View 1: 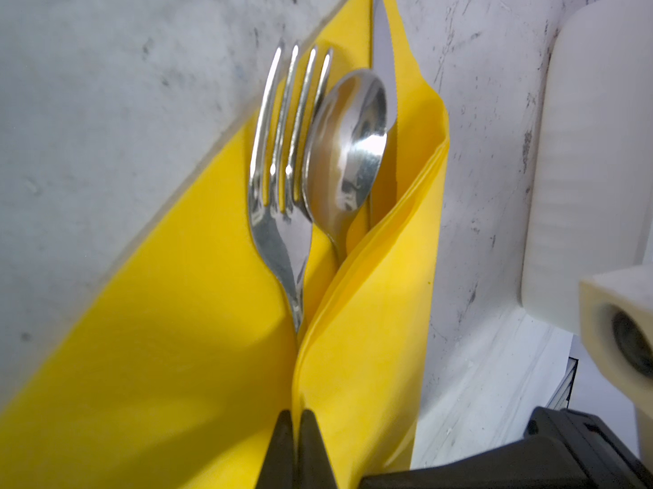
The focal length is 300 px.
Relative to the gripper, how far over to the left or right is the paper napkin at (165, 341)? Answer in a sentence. Centering the tool tip on the paper napkin at (165, 341) calls for a sideways translation of 3 centimeters to the left.
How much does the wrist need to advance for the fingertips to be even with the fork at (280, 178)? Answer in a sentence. Depth-wise, along the approach, the fork at (280, 178) lies in front of the fingers by 3 centimeters.
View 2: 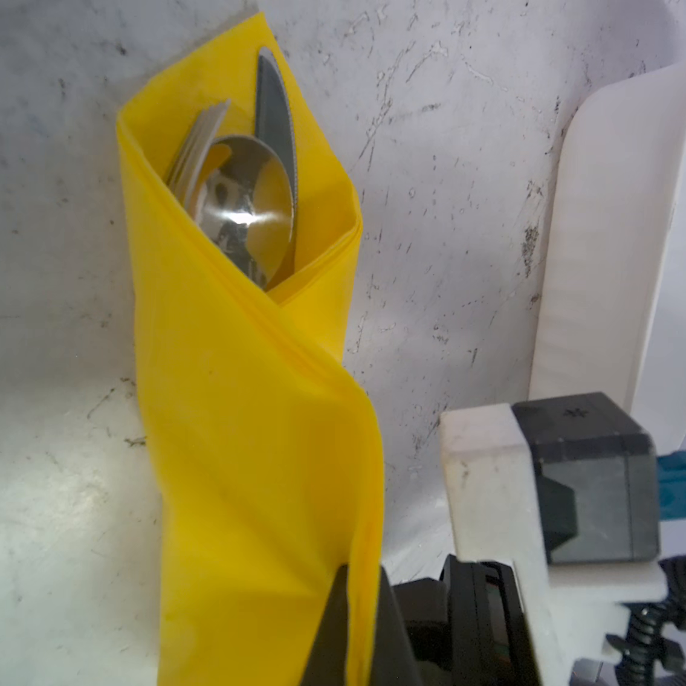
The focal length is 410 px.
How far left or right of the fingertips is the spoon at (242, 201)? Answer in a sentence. Relative to the jaws, the side-to-side position of the spoon at (242, 201) is 3 centimeters to the left.
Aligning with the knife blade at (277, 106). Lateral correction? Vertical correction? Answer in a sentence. For the TCP to aim directly at the knife blade at (277, 106), the required in-plane correction is 2 centimeters to the left and 10 centimeters up.
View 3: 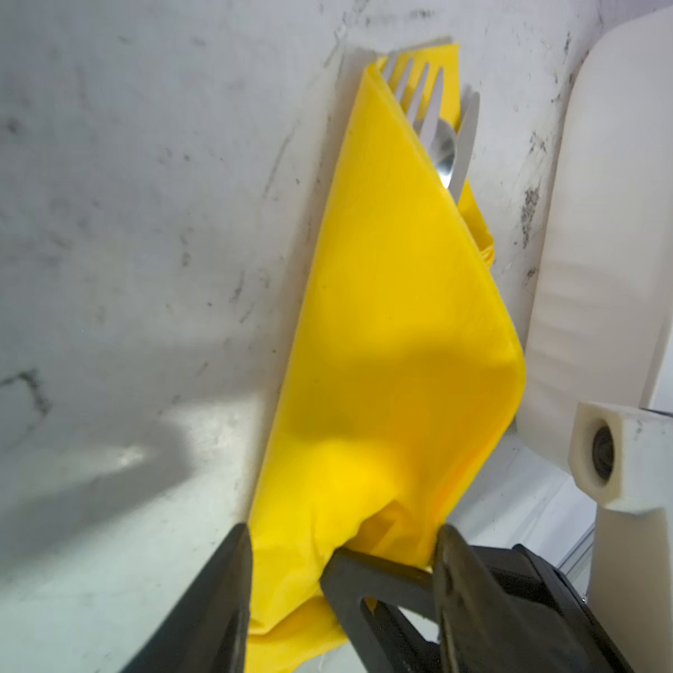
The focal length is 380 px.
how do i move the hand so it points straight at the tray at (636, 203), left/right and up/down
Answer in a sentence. Getting the TCP in line with the tray at (636, 203) takes 12 centimeters to the right and 6 centimeters up.
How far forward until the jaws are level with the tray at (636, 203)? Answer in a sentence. Counting only the direction the gripper points, the tray at (636, 203) is ahead of the jaw tips by 10 centimeters.
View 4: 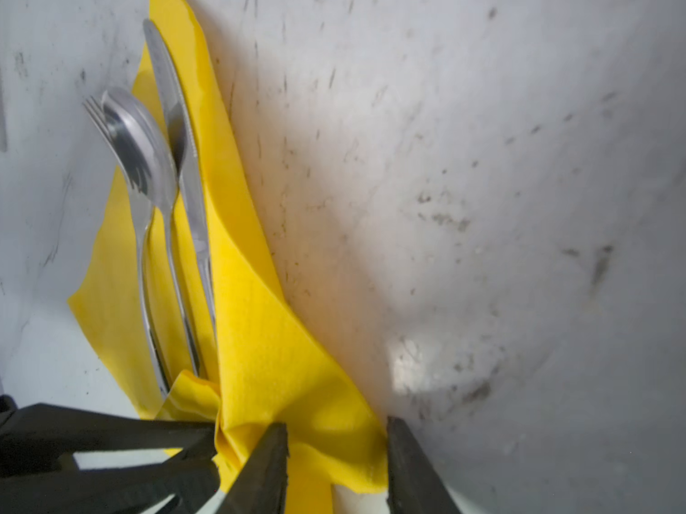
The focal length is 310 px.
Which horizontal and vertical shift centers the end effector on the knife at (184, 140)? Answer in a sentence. Lining up the fingers on the knife at (184, 140) means moving them 5 centimeters to the left and 7 centimeters up.
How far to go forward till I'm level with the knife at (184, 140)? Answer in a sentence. The forward distance from the fingertips along the gripper's axis to the knife at (184, 140) is 6 centimeters.
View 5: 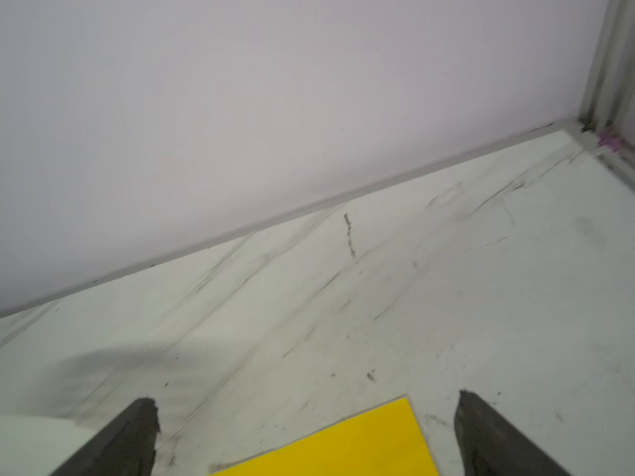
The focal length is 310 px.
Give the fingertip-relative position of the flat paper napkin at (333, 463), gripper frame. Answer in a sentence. My fingers reach the flat paper napkin at (333, 463) once I move 3 centimeters to the right, 19 centimeters down and 9 centimeters forward.
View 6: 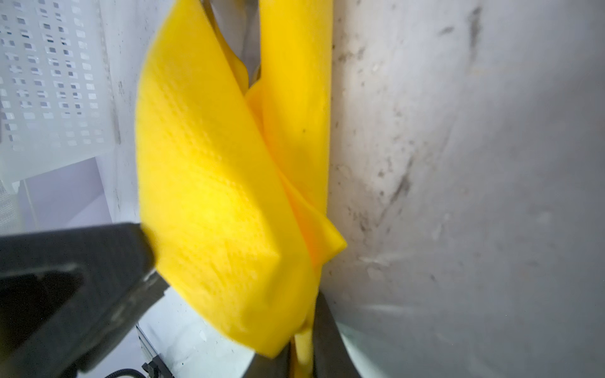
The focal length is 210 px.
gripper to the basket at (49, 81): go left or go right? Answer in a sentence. With respect to the fingers, the basket at (49, 81) is located on the left.
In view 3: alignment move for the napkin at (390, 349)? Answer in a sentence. To point right at the napkin at (390, 349), I need to shift 1 centimeter to the right and 3 centimeters up.
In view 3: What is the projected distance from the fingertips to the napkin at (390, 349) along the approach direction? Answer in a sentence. The forward distance from the fingertips along the gripper's axis to the napkin at (390, 349) is 4 centimeters.
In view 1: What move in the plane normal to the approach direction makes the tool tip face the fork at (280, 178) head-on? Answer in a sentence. Aligning the claw with the fork at (280, 178) in the tool frame takes 0 centimeters to the left and 7 centimeters up.
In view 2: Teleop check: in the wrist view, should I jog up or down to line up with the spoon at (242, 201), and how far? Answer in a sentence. To line the gripper up with the spoon at (242, 201) in its own frame, it must move 7 centimeters up.
